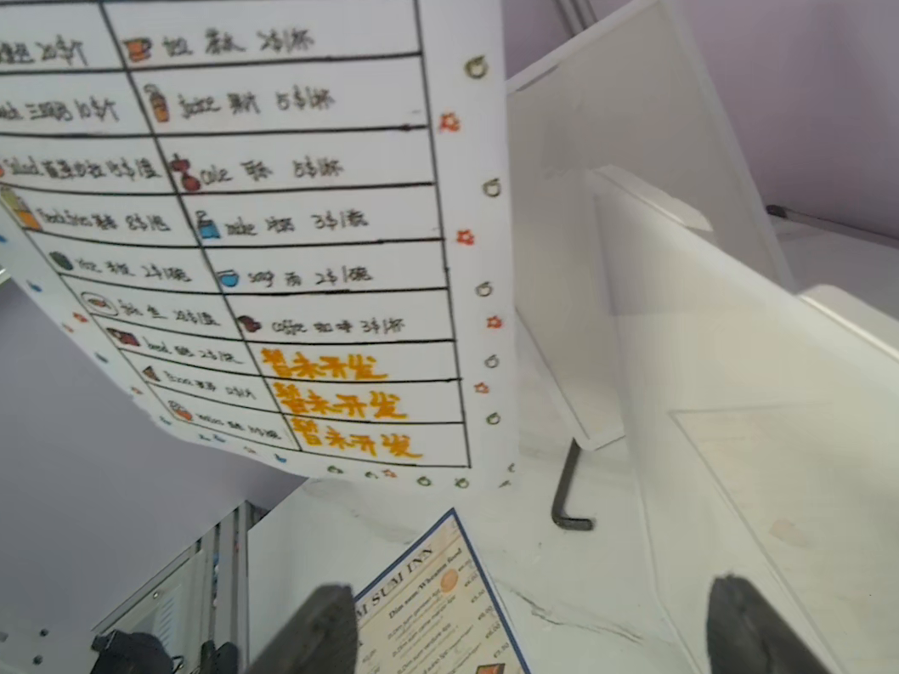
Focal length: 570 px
<question>Lateral shift needed to align the end effector with the white table menu @ (212, 142)? Answer in a sentence.</question>
<answer>The left/right displacement of the white table menu @ (212, 142) relative to the tool tip is 9.1 cm to the left.</answer>
<question>How far forward until the jaws are level with the white table menu @ (212, 142)? Answer in a sentence.</question>
<answer>Along where the gripper points, the separation between its tips and the white table menu @ (212, 142) is 10.0 cm.</answer>
